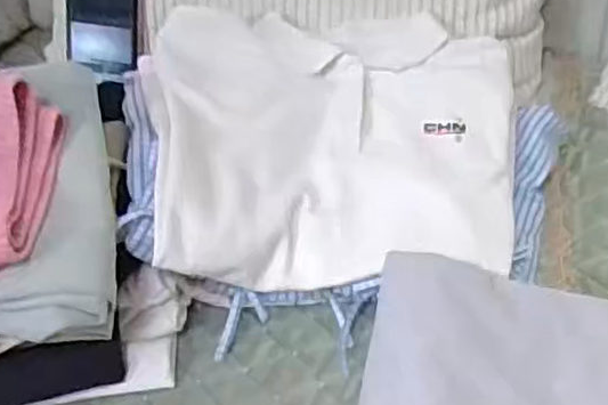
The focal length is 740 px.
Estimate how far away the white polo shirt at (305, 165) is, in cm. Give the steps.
Endpoints: (143, 93), (514, 95)
Actual size ≈ 33.6 cm
Size in the image = √((514 − 143)² + (95 − 93)²) = 371 px
Depth = focal length × actual size / size in the image = 740 × 33.6 / 371 = 67.0 cm
